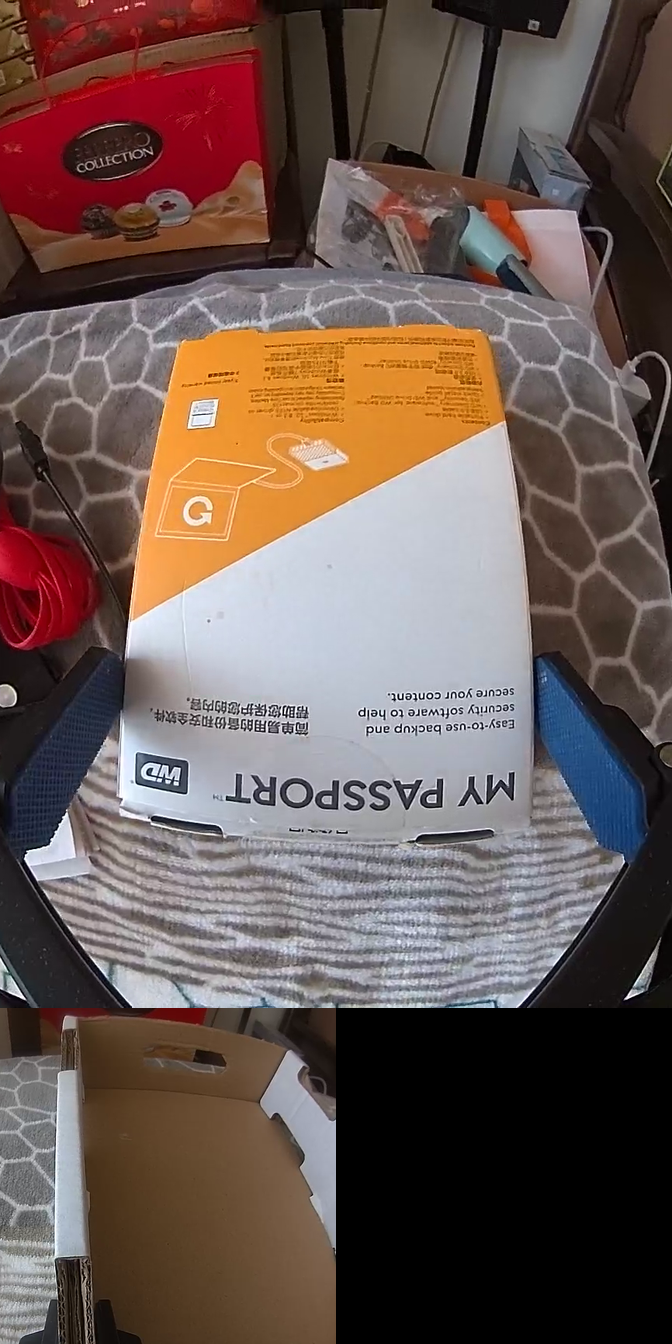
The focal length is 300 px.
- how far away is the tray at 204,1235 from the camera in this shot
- 6.3 in from the camera.
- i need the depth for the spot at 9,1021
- About 15.1 in from the camera.
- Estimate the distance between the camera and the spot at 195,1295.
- Close to 5.4 in.
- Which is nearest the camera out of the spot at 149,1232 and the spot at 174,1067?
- Closer: the spot at 149,1232
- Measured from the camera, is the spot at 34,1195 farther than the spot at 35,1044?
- no
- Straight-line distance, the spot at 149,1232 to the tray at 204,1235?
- I get 1.2 in.
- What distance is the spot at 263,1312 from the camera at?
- Close to 5.6 in.
